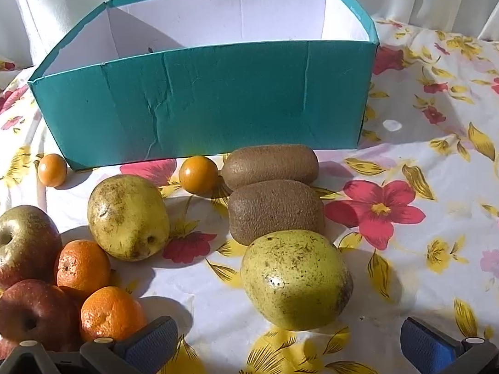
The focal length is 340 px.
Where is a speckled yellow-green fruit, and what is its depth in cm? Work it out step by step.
Pixel: (297, 279)
Edges: (273, 232), (319, 327)
Apparent size = √((319 - 273)² + (327 - 232)²) = 106 px
Physical size ≈ 5.8 cm
Depth = focal length · physical size / apparent size = 340 · 5.8 / 106 = 18.6 cm
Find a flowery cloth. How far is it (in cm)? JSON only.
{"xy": [480, 210], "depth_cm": 27.1}
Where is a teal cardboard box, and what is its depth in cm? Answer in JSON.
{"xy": [208, 67], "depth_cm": 21.4}
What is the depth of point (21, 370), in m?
0.06
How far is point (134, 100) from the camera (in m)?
0.23
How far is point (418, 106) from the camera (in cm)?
34.6
